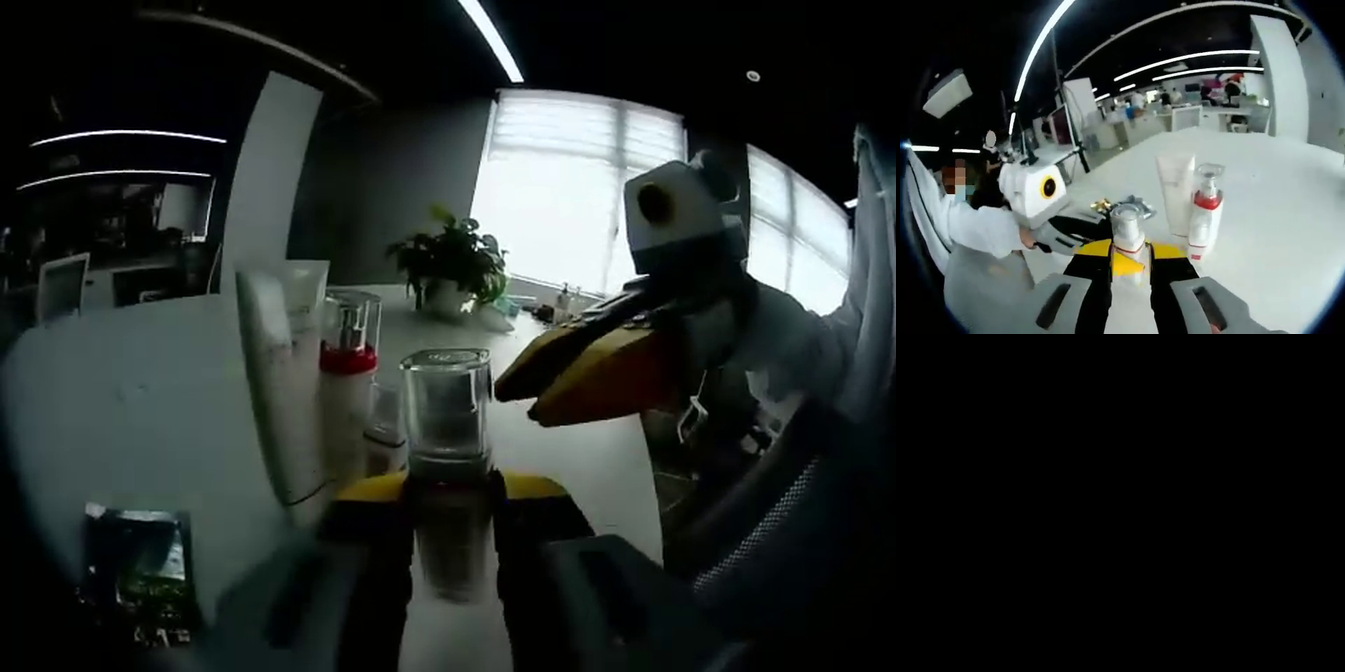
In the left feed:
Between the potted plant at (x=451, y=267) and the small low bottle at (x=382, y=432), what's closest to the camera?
the small low bottle
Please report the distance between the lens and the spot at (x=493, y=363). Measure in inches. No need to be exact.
24 inches
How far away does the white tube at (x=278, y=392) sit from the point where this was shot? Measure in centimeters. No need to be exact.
13 centimeters
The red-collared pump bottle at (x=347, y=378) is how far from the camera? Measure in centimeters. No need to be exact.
18 centimeters
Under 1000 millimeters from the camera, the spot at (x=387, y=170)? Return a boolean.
false
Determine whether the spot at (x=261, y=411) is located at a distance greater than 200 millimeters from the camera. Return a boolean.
false
